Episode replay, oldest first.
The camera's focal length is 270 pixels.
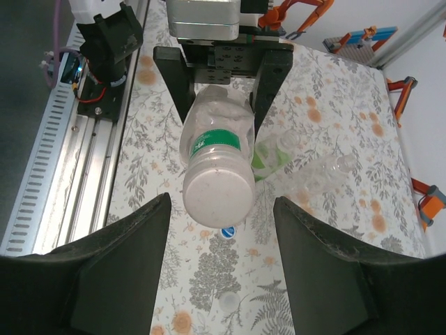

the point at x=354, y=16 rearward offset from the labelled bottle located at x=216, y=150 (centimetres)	59.7
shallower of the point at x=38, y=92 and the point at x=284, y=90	point at x=38, y=92
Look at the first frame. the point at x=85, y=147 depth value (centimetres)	47.4
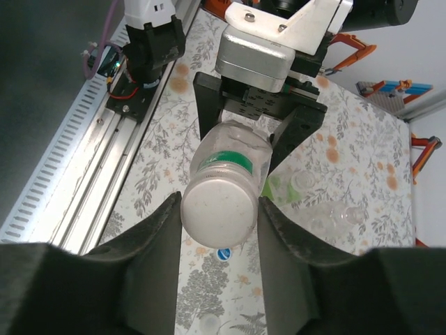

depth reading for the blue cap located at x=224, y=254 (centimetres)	49.6
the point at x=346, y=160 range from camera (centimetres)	69.4
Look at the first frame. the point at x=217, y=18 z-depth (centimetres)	15.4
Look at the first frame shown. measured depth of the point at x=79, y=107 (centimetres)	48.6
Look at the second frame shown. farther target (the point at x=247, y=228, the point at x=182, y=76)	point at x=182, y=76
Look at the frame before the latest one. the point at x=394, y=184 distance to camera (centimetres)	68.6
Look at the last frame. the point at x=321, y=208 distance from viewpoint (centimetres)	61.6
